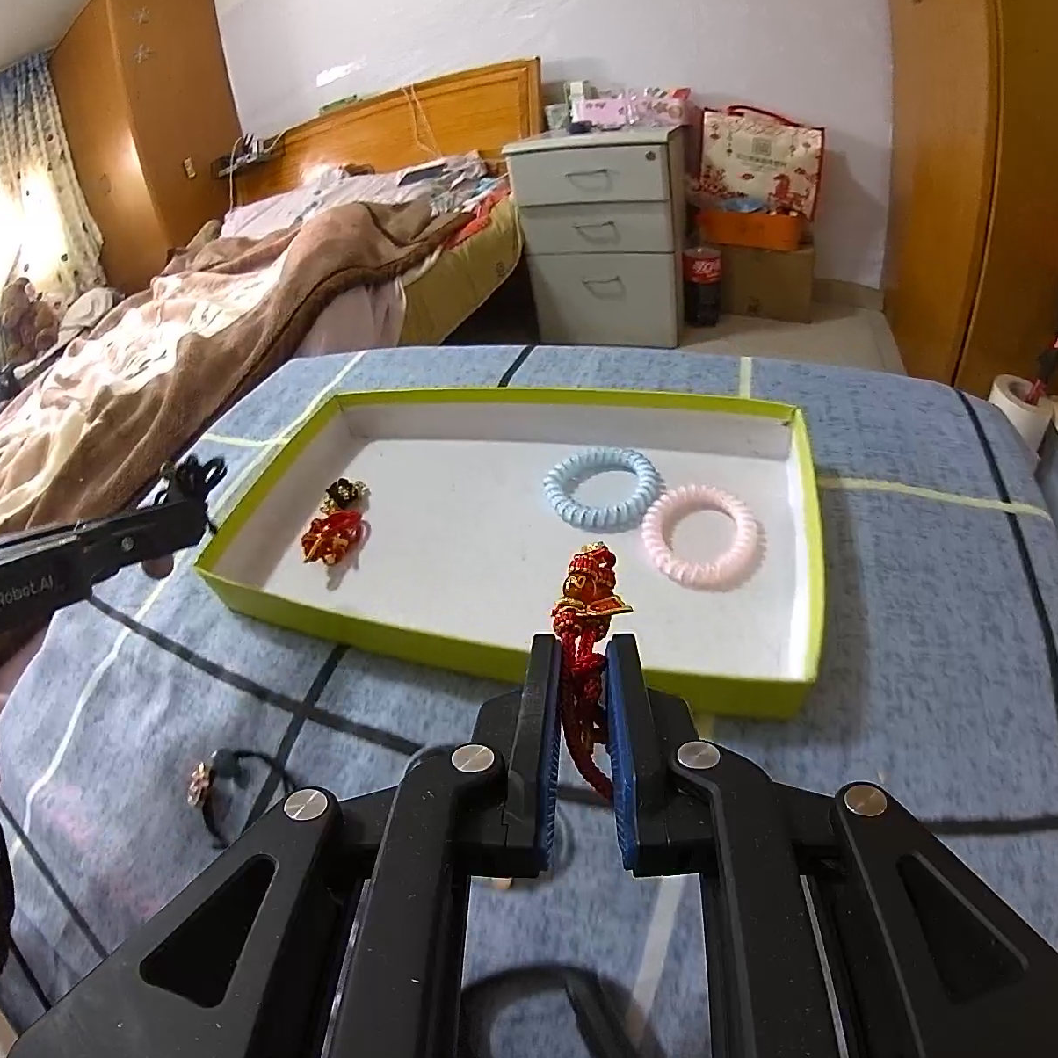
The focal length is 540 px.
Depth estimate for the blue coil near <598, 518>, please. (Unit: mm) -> 243
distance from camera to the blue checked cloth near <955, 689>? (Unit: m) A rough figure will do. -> 0.16
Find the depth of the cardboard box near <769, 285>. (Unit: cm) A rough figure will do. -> 137
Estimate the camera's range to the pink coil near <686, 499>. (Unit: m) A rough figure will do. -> 0.24
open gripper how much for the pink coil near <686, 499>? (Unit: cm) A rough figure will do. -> 5
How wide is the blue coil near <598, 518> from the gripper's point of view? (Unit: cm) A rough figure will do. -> 5
